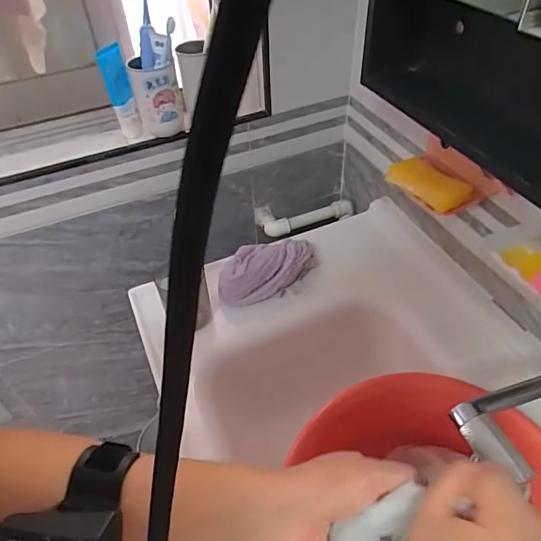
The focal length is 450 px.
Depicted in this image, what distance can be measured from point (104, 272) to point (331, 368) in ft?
1.718

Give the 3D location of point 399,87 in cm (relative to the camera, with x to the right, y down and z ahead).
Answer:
(20.1, -28.5, 71.0)

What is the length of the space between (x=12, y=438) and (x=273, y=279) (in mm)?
469

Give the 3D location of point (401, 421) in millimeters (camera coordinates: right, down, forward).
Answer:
(160, 184, 553)

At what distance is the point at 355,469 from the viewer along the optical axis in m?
0.311

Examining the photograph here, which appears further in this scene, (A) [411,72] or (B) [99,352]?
(B) [99,352]

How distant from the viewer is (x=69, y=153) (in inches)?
32.19

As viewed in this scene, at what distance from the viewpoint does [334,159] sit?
3.441 feet

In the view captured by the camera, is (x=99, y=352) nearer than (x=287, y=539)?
No

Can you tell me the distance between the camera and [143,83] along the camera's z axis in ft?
2.624

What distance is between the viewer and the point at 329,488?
0.294 meters

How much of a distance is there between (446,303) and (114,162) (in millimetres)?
629

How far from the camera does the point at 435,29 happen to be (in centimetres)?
61.4

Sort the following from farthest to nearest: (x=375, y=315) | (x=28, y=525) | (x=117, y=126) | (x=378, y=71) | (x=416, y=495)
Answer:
1. (x=117, y=126)
2. (x=375, y=315)
3. (x=378, y=71)
4. (x=416, y=495)
5. (x=28, y=525)

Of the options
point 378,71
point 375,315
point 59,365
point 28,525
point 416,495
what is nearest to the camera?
point 28,525

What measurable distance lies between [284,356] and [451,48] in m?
0.518

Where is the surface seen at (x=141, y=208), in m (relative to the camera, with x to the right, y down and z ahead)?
(-0.257, -0.123, 0.899)

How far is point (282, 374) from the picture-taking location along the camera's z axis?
0.731m

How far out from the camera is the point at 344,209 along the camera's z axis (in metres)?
1.041

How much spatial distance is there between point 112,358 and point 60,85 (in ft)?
2.047

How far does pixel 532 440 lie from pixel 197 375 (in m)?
0.457

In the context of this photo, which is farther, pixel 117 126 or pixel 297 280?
pixel 117 126

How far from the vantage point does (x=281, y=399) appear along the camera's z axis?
28.49 inches
